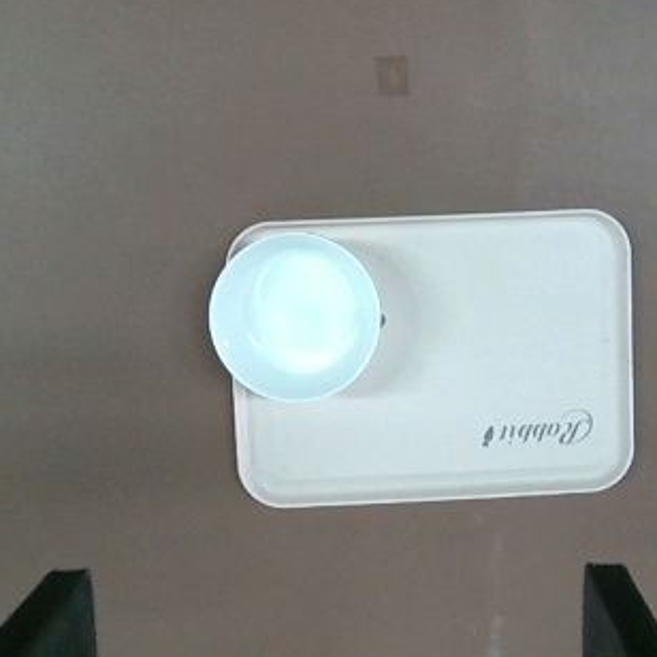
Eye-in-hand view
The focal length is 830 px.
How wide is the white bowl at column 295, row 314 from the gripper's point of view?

It measures about 119mm.

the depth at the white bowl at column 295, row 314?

Roughly 608mm from the viewpoint.

